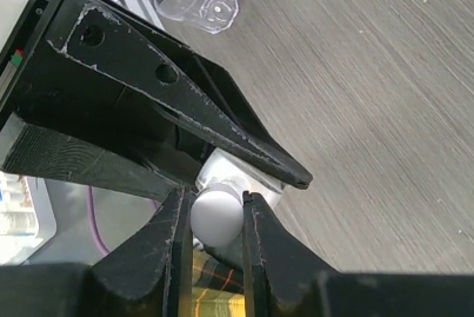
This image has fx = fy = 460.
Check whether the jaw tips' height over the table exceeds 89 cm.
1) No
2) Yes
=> 1)
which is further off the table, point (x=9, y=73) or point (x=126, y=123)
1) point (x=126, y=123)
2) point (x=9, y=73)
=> 2)
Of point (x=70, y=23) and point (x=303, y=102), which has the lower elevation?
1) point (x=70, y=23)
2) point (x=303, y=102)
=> 2)
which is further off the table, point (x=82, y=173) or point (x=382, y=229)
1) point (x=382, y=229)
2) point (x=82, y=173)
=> 2)
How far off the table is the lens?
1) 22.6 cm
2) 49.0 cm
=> 2)
